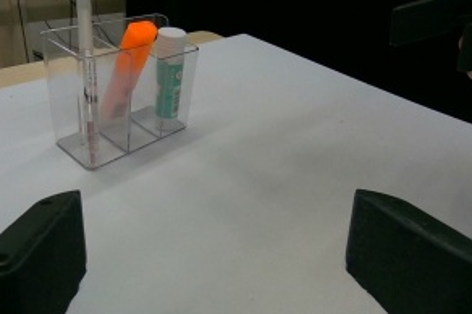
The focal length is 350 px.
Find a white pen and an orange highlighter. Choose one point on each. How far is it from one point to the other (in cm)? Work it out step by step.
White pen: pixel (84, 34), depth ≈ 28.1 cm
Orange highlighter: pixel (143, 29), depth ≈ 27.9 cm
Gap in the image plane ≈ 4.7 cm
Depth gap = 28.1 - 27.9 = 0.2 cm
Total distance = sqrt(gap in the image plane^2 + depth gap^2) = sqrt(4.7^2 + 0.2^2) = 4.7 cm
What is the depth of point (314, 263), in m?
0.257
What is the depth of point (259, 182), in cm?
32.3
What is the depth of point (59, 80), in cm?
27.9
